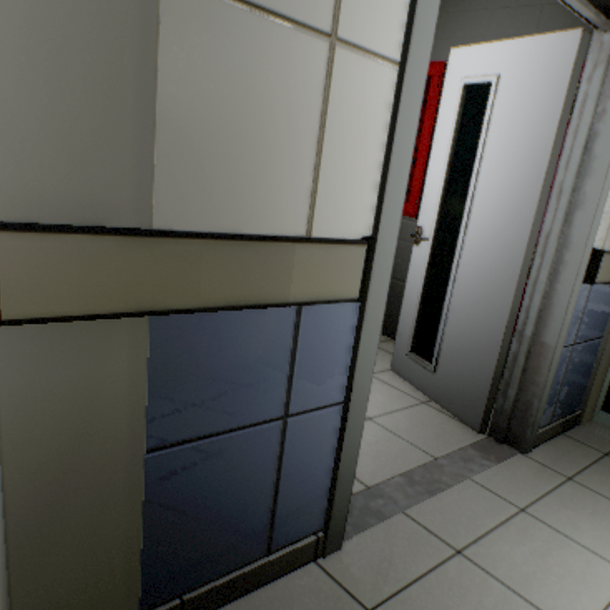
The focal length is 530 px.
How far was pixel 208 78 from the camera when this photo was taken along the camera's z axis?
46.0 inches

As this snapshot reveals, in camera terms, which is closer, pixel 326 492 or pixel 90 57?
pixel 90 57

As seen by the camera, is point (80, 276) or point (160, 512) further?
point (160, 512)

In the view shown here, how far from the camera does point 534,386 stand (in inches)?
106

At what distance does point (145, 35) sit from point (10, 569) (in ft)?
3.59

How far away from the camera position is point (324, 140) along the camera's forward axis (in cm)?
139

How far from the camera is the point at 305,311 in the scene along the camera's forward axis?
4.94ft

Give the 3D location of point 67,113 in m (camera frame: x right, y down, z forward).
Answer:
(-0.40, -0.32, 1.01)

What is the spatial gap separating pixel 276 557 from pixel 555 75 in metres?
2.46

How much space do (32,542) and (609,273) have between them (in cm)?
278

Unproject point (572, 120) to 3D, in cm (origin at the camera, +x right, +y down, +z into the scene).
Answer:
(129, -88, 250)

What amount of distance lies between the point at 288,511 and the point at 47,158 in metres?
1.21

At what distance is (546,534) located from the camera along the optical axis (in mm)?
2084

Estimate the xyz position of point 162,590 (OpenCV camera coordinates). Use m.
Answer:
(-0.39, 0.79, 1.46)

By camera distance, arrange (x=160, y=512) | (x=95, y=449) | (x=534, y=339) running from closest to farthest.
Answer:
(x=95, y=449)
(x=160, y=512)
(x=534, y=339)

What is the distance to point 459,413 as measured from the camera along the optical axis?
3057 mm

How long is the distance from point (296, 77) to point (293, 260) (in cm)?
42

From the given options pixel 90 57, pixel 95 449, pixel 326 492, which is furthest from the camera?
pixel 326 492

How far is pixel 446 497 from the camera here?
2285mm

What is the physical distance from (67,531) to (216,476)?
38cm

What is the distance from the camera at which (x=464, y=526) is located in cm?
209

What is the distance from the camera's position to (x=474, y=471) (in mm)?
2518

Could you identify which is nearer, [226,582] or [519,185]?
[226,582]
